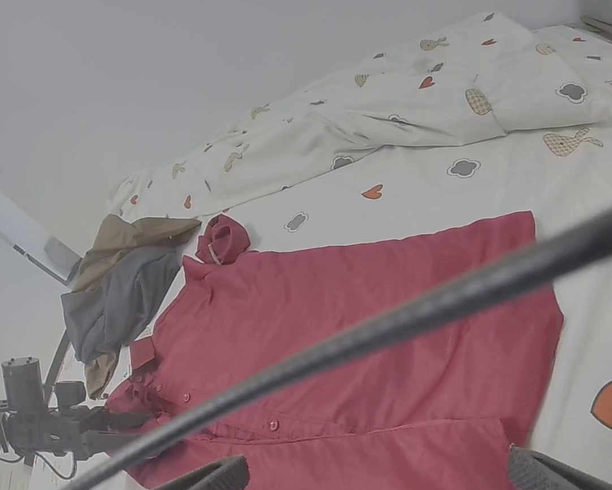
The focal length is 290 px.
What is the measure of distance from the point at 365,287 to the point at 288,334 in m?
0.109

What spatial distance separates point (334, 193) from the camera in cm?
51.8

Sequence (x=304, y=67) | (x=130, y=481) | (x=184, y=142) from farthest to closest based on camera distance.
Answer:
1. (x=184, y=142)
2. (x=304, y=67)
3. (x=130, y=481)

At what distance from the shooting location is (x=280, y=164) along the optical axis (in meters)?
0.651

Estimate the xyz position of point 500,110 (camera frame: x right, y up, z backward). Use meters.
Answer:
(0.264, 0.211, -0.360)

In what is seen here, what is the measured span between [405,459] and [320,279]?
0.797ft

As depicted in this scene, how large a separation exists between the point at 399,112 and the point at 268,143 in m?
0.302

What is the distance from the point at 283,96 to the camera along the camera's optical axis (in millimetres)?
1049

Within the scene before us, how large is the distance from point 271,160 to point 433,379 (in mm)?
574

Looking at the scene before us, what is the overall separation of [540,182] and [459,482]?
0.344 meters

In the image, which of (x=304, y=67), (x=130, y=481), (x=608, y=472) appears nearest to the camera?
(x=608, y=472)

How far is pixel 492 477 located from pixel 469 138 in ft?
1.460

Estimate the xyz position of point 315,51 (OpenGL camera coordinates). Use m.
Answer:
(0.004, 0.633, -0.918)

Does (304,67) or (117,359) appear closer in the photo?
(117,359)

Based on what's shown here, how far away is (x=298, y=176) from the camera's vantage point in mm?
623

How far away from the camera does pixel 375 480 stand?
167 millimetres

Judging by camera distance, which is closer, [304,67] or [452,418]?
[452,418]

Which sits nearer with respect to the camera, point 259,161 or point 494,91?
point 494,91

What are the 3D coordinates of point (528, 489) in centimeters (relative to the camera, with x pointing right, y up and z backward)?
(6.4, -7.1, -5.0)

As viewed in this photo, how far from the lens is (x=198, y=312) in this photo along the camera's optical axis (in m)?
0.504

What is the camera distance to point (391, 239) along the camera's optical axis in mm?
352

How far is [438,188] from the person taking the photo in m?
0.381

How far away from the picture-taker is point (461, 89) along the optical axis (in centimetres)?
40.5
